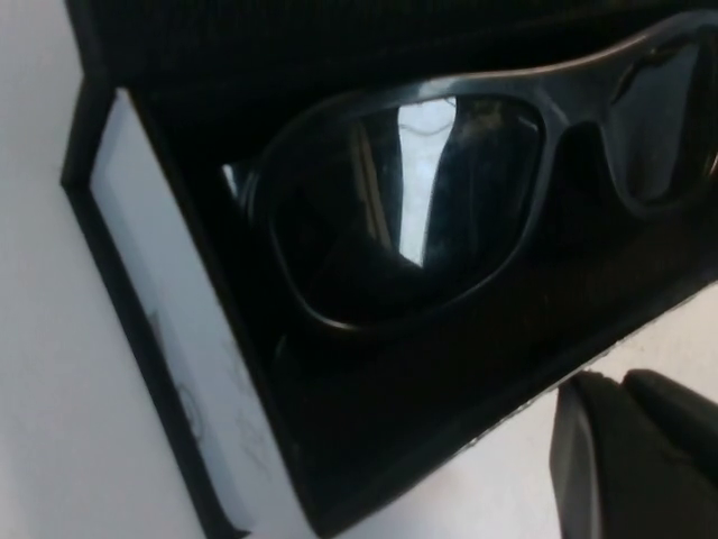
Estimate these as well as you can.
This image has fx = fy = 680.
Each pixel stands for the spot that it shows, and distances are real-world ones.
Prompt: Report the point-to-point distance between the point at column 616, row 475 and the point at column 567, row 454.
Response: 0.03 m

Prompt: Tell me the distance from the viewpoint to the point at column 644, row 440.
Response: 0.09 m

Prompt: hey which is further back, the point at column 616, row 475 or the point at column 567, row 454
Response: The point at column 567, row 454

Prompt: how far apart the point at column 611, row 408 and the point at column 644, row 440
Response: 0.01 m

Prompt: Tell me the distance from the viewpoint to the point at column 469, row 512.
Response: 0.13 m

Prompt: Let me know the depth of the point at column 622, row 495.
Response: 0.07 m

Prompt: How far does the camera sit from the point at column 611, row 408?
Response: 0.10 m

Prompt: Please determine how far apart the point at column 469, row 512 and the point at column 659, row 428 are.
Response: 0.05 m

